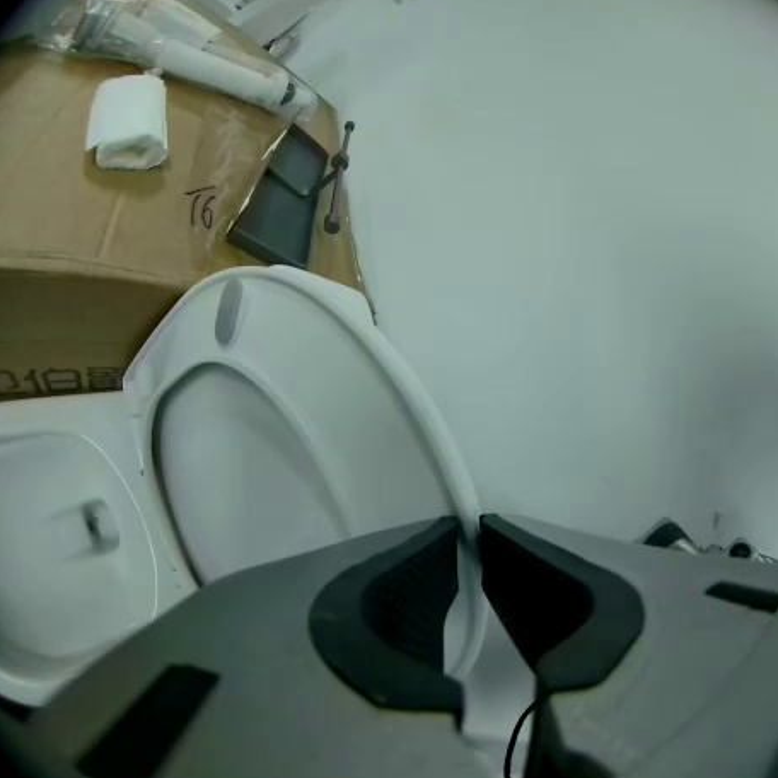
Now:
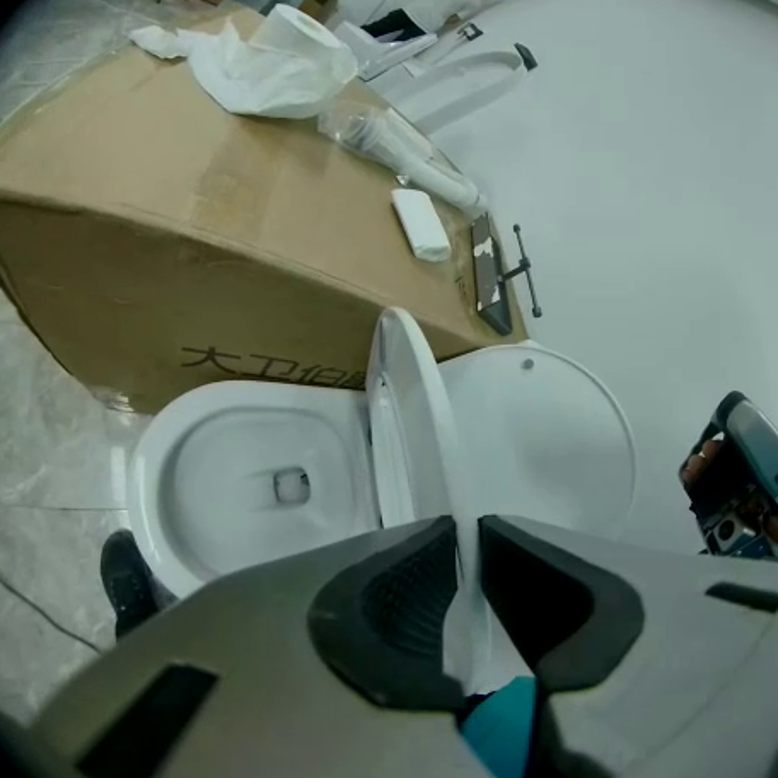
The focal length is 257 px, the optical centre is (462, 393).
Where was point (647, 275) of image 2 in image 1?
[542, 176]
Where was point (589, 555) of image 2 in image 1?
on the gripper
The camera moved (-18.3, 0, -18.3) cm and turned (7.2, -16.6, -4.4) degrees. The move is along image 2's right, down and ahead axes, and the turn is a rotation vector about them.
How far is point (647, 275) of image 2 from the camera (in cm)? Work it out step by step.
In image 1: (542, 176)
Lens distortion: too large to triangulate
Depth by eye ≈ 45.7 cm
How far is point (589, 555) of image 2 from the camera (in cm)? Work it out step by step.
In image 1: it moves with the camera, so can't triangulate
Depth by eye ≈ 6.9 cm
